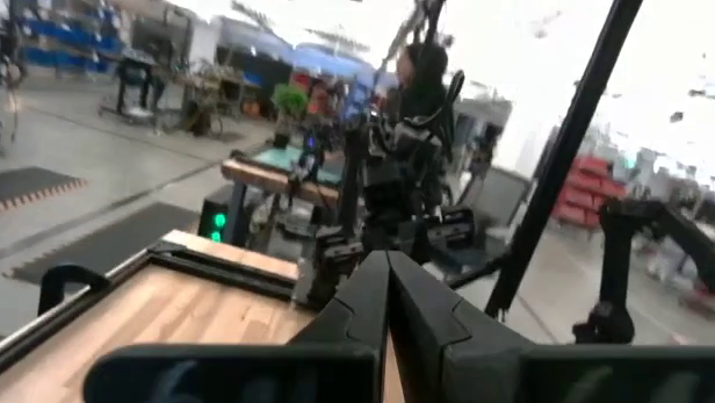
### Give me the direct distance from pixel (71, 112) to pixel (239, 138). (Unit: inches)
88.4 inches

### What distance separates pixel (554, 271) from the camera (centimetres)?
451.4 centimetres

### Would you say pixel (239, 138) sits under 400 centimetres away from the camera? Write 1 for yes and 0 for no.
0

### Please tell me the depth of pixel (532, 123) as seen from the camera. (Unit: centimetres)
470.2 centimetres

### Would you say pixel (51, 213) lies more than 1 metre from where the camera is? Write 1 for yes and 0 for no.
1

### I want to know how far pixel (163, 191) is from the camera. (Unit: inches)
138.1 inches

